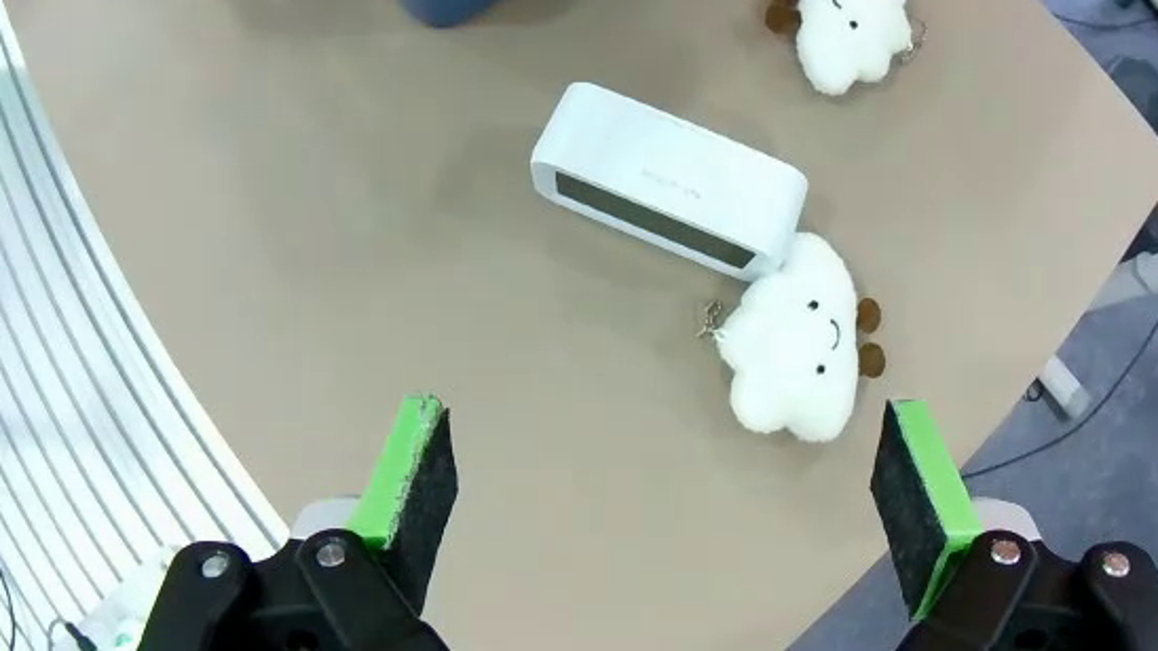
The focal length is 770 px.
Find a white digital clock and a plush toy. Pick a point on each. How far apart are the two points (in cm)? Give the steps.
White digital clock: at (620, 161), depth ~ 37.0 cm
Plush toy: at (789, 341), depth ~ 37.8 cm
Offset across the image ~ 12.3 cm
Depth offset = 37.8 - 37.0 = 0.8 cm
Total distance = sqrt(offset across the image**2 + depth offset**2) = sqrt(12.3**2 + 0.8**2) = 12.3 cm
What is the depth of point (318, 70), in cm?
44.2
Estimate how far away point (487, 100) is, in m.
0.444
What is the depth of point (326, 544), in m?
0.090
